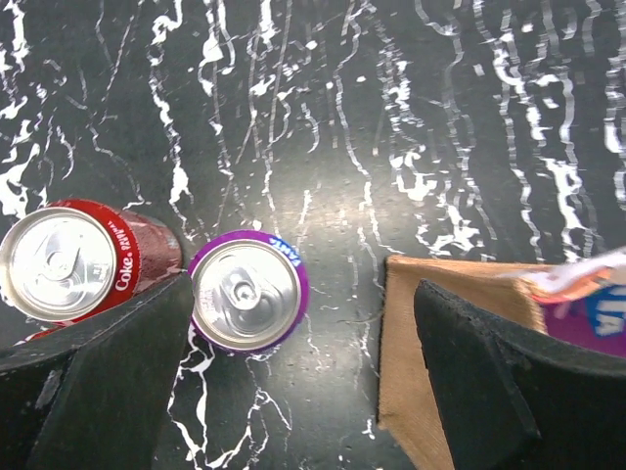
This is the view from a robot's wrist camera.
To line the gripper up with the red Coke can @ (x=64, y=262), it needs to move one hundred eleven millimetres left.
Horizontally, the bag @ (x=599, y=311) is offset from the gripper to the right.
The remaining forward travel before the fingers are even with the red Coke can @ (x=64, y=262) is twenty-three millimetres.
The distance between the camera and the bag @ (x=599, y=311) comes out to two hundred forty-two millimetres.
